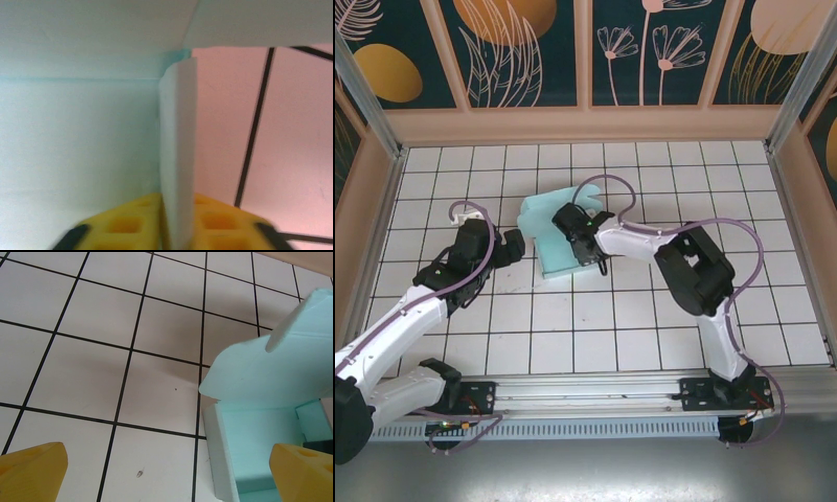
The distance separating the paper box seen at (260, 424) from the fingertips is 0.23 m.
